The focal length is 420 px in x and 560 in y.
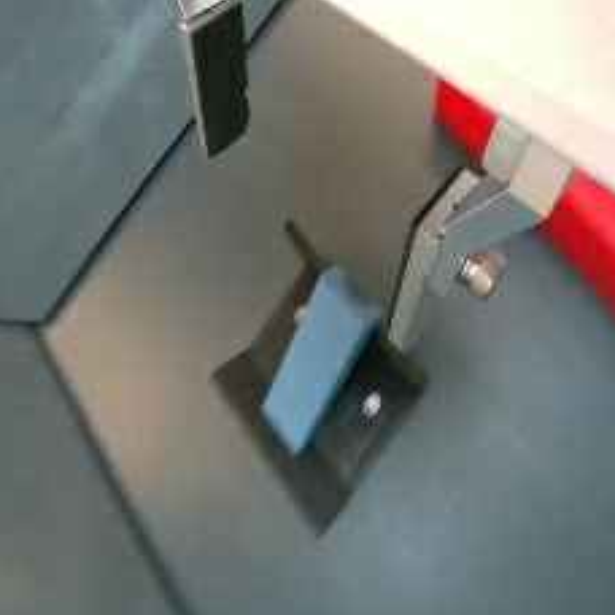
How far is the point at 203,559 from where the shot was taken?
335 mm

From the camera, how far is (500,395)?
1.016 ft

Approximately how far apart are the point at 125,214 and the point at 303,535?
0.281 meters

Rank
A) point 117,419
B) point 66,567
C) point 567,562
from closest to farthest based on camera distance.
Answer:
point 567,562 < point 66,567 < point 117,419

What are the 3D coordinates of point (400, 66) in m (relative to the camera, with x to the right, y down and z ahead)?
(0.082, -0.160, 0.371)

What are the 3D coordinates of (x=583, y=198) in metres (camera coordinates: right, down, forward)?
(0.175, -0.052, 0.272)

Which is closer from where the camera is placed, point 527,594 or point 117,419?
point 527,594

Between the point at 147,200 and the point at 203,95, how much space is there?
295mm

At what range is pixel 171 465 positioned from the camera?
354 mm

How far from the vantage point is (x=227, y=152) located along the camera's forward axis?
0.395 m

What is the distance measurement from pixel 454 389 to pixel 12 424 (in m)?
0.369

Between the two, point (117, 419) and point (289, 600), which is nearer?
point (289, 600)

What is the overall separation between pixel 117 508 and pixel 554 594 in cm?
32.8

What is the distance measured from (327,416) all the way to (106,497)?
19.6 centimetres

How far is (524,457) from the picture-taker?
300 millimetres

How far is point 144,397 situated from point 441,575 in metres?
0.262

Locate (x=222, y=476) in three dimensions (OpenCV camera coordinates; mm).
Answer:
(-70, 104, 344)

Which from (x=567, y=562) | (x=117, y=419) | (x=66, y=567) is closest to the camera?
(x=567, y=562)

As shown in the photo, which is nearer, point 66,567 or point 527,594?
point 527,594

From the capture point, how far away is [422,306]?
12.9 cm

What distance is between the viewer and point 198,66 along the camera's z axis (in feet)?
0.434

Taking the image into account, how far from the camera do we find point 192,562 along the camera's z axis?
1.104 ft

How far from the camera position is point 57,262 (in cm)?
39.5
